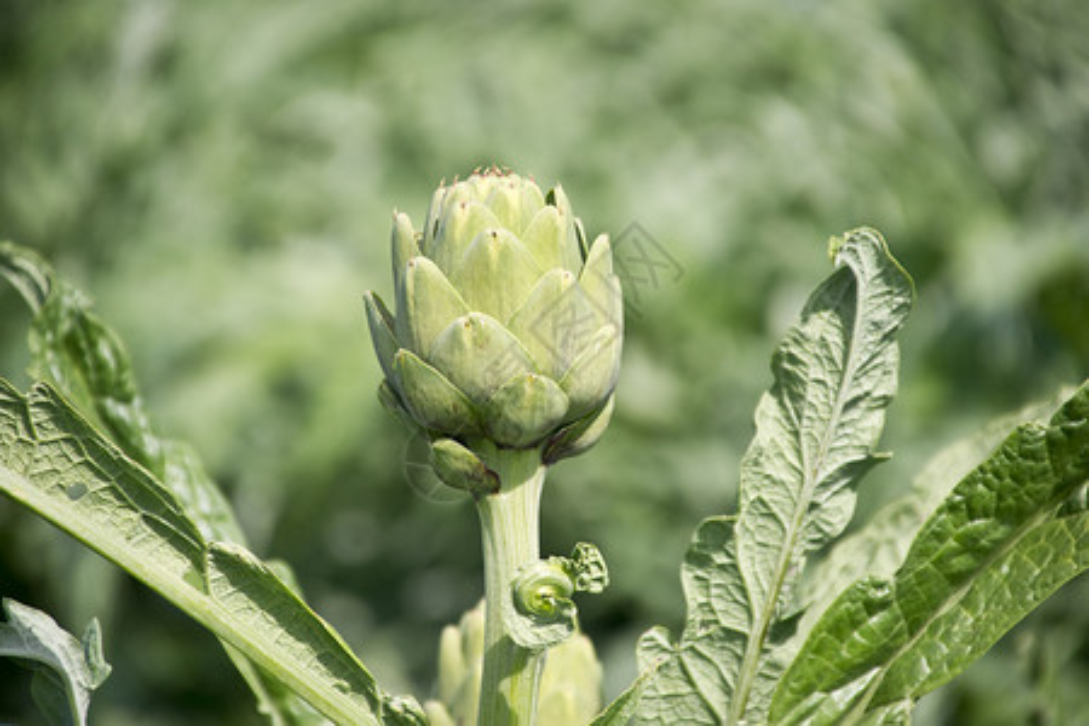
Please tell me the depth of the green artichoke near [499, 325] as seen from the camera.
619 mm
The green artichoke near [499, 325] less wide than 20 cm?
yes
